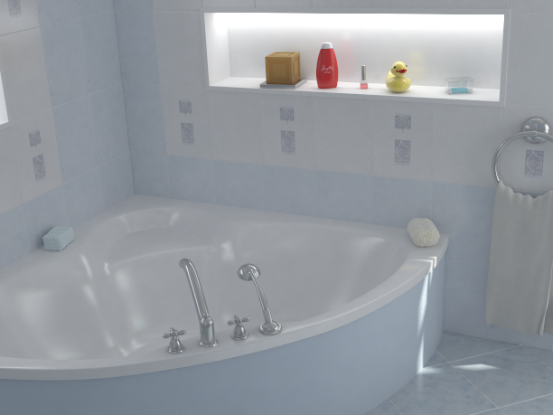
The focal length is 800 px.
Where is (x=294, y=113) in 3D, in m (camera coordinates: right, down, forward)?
(0.07, -0.40, 3.40)

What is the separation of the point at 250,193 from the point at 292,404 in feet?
3.92

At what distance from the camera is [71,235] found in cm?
337

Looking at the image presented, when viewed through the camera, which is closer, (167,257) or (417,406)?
(417,406)

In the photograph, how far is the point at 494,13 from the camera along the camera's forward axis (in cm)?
292

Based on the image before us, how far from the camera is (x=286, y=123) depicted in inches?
135

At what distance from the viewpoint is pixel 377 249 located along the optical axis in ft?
10.9

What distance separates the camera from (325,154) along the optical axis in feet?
11.2

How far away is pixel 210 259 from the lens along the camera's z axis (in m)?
3.49

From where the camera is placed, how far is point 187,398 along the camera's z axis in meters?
2.54

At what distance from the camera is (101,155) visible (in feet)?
12.0

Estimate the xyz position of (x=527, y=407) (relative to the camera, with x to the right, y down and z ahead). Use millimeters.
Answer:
(902, 719, 2919)

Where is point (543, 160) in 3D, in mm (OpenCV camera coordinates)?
(994, -175, 3029)

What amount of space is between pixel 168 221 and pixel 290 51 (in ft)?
3.16

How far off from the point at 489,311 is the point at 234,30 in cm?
164

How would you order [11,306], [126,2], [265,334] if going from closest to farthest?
1. [265,334]
2. [11,306]
3. [126,2]

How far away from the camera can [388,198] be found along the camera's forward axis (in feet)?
11.0

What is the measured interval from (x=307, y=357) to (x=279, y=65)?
132cm

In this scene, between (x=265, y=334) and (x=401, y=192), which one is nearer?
(x=265, y=334)

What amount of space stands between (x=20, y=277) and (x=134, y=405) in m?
0.89

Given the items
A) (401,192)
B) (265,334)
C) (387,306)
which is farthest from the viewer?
(401,192)

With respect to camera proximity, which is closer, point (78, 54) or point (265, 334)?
point (265, 334)

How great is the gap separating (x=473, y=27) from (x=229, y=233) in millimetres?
1314
